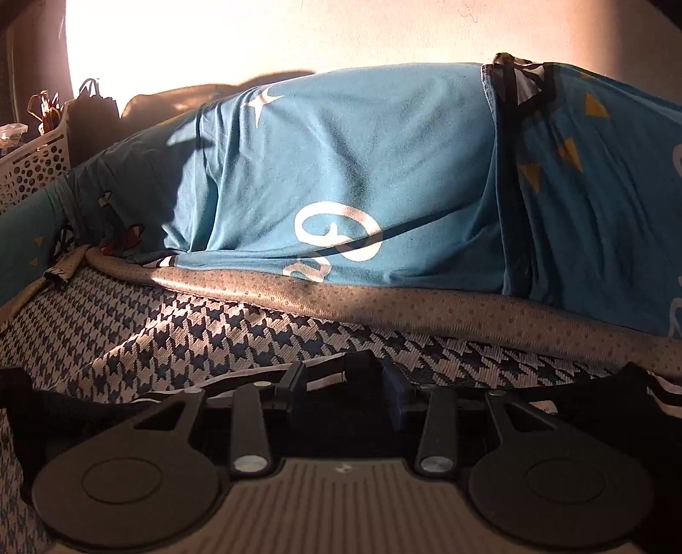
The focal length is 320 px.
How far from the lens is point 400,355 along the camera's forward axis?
191 mm

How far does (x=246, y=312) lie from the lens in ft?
0.817

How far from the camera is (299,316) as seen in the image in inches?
9.41

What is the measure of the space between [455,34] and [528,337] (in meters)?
0.255

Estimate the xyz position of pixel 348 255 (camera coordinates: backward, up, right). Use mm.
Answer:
(-236, 30, 4)

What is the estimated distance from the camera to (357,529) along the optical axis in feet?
0.132

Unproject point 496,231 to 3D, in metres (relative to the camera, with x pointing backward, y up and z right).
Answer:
(-0.180, 0.040, 0.096)

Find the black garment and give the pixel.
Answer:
(354, 415)

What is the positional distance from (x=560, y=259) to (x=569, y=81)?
125 mm

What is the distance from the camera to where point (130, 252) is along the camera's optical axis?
0.380 m

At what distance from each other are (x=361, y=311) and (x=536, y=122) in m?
0.171

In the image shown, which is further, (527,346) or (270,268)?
(270,268)

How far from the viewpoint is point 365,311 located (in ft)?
0.701

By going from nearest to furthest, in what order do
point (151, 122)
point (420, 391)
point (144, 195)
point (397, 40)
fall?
point (420, 391) < point (397, 40) < point (144, 195) < point (151, 122)

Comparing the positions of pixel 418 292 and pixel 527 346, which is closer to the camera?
pixel 527 346

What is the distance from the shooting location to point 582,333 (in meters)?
0.155

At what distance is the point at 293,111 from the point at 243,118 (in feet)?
0.174

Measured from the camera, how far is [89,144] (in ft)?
1.513
